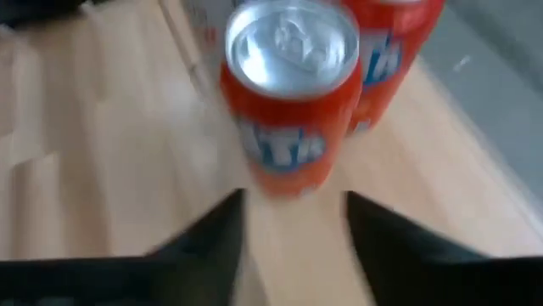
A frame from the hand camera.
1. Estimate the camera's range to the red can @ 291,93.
9.8 cm
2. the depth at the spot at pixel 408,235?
6.9 cm
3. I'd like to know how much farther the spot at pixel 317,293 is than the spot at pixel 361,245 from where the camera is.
8.5 cm
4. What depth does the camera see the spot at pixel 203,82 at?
31.0 cm
